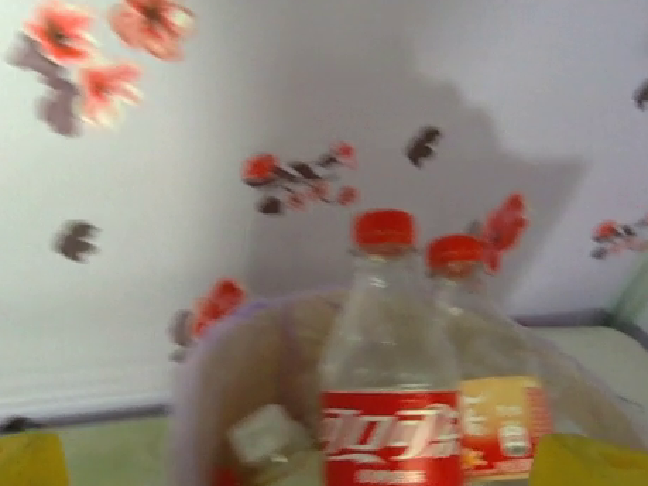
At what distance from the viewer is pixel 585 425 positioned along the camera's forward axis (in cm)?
33.4

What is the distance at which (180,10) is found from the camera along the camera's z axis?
1.307ft

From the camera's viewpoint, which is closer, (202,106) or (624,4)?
(202,106)

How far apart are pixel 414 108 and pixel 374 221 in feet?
0.941

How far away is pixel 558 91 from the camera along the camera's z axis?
0.574 meters

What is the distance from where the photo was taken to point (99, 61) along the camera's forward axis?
396 mm

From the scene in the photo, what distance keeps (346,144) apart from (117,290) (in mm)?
253

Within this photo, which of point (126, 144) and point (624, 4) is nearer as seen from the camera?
point (126, 144)

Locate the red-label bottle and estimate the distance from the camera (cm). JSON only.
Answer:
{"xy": [393, 423], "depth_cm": 22.5}

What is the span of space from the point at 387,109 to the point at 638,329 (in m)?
0.563

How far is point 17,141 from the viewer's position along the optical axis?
1.326 ft

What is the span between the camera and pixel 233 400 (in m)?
0.302

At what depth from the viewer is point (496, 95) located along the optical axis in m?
0.548

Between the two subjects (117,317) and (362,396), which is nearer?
(362,396)

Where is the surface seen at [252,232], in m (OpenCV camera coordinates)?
(-0.069, -0.010, 0.530)

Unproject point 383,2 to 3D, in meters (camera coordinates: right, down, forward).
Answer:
(0.048, -0.194, 0.453)

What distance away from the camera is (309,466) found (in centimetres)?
26.8

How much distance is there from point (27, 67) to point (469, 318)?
34.2 centimetres

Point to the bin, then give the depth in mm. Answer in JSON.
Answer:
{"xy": [192, 409], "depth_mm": 252}
